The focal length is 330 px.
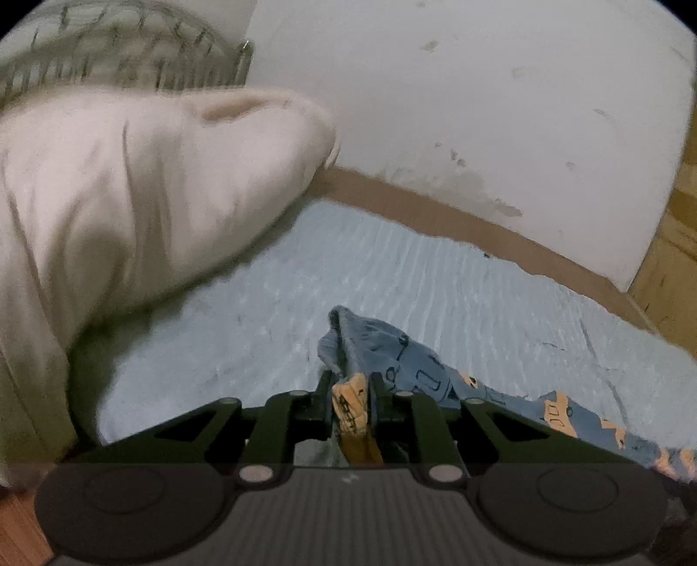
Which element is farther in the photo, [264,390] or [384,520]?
[264,390]

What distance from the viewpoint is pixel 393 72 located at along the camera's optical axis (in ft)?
3.934

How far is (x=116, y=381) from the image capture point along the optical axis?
17.9 cm

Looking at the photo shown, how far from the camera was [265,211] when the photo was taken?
1.348 feet

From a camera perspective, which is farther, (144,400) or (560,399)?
(560,399)

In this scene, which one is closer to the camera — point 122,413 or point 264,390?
point 122,413

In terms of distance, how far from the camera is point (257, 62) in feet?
4.344

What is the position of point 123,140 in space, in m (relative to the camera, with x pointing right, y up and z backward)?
(-0.173, 0.122, -0.176)

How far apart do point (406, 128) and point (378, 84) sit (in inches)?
10.05

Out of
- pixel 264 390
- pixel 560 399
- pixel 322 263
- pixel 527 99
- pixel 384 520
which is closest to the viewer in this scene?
pixel 384 520

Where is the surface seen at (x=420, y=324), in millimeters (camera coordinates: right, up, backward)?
(80, -26, -375)

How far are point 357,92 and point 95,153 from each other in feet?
4.761

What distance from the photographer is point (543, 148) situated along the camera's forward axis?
1.150 meters

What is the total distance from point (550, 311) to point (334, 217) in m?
0.453

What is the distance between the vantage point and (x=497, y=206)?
134.3 centimetres

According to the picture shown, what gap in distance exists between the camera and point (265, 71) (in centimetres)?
134.2

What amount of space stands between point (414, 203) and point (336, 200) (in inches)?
14.73

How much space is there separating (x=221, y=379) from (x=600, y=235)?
1.679m

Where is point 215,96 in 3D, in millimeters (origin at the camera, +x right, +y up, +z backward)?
(-371, 558, -690)

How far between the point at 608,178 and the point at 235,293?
163.0 centimetres

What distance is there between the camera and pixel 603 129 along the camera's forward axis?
98.9 centimetres

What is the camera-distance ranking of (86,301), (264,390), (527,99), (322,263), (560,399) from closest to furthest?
(86,301), (264,390), (560,399), (322,263), (527,99)

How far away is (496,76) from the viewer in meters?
1.070
